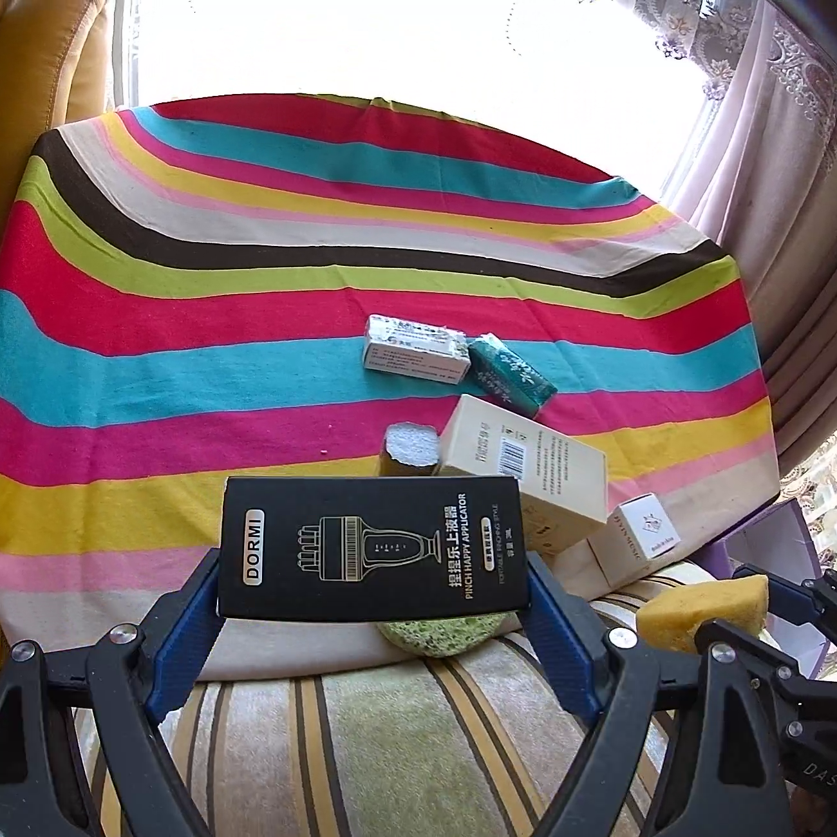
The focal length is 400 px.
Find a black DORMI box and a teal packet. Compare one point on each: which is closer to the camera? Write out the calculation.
Black DORMI box: at (308, 547), depth: about 9.6 cm
Teal packet: at (505, 376), depth: about 26.5 cm
Depths: 9.6 < 26.5
Closer to the camera: black DORMI box
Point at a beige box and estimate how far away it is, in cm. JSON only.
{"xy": [563, 475], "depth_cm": 19.1}
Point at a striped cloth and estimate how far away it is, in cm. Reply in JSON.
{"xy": [197, 259], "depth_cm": 32.0}
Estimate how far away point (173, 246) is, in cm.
31.3
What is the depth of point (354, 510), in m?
0.100
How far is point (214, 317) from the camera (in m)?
0.286
